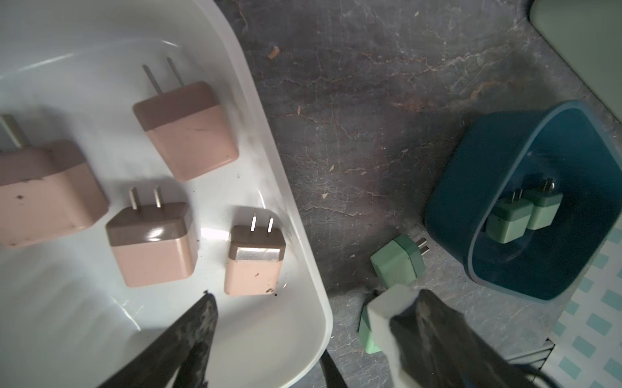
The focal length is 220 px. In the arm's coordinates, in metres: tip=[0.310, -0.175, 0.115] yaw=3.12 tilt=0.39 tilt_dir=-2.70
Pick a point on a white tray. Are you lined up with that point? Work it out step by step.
White tray: pixel (76, 47)
Where the gripper would land: (274, 221)
Offset right in the image: about -0.101 m
Offset up in the image: about 0.111 m
Image right, in the arm's axes = (cos(yaw), sin(yaw)) = (cos(3.12), sin(3.12)) = (-1.000, 0.022)
Image up, in the arm's axes = (-sin(yaw), cos(yaw)) = (-0.022, -1.000)
Move = offset right * image right + offset up * image up = -0.101 * (-1.000, 0.022) + 0.111 * (-0.022, -1.000) = (0.099, -0.113) m
Target = tip + move = (0.310, -0.175) + (0.099, -0.113) = (0.409, -0.288) m
Length of the move = sqrt(0.099^2 + (-0.113)^2) = 0.150 m
Lined up (within 0.02 m)? 0.150 >= 0.02, so no
